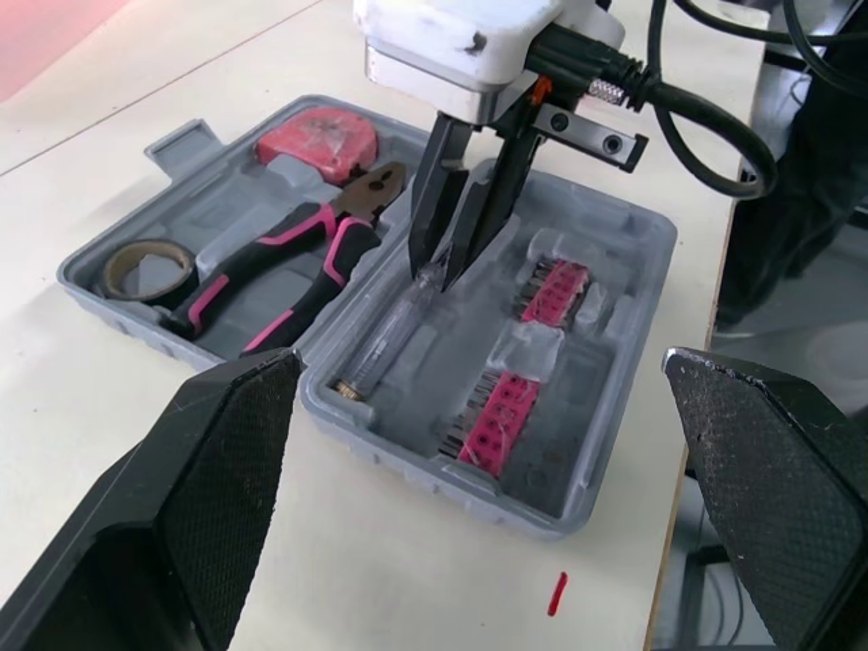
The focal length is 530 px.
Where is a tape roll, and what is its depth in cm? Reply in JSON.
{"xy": [130, 254], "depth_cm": 24.7}
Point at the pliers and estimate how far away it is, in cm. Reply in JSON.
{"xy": [345, 220], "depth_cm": 26.9}
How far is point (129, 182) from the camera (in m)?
0.30
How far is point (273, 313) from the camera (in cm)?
23.7
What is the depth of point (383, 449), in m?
0.19
